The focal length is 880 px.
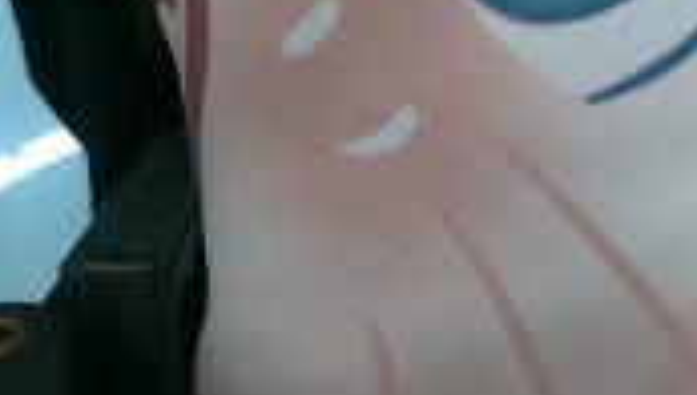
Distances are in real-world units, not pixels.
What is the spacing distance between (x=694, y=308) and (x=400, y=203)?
0.02m

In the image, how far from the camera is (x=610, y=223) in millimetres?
56

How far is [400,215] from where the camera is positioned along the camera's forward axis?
0.06 m

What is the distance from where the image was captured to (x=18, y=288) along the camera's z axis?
0.17 metres

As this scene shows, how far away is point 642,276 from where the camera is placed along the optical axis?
57mm

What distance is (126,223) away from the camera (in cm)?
8.2

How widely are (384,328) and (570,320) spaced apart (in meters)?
0.01

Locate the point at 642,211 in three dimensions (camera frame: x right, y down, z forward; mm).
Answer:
(19, 1, 55)

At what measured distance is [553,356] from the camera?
0.06 meters

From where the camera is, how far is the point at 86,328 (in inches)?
3.03

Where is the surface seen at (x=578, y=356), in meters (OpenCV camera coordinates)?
(0.015, 0.011, 0.058)

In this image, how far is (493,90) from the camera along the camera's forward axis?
2.12 inches

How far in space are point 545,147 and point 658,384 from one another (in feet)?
0.06

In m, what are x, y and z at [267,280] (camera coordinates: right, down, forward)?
(-0.006, 0.006, 0.063)

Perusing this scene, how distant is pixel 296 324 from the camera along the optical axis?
62 millimetres

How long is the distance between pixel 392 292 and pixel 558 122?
0.02 m
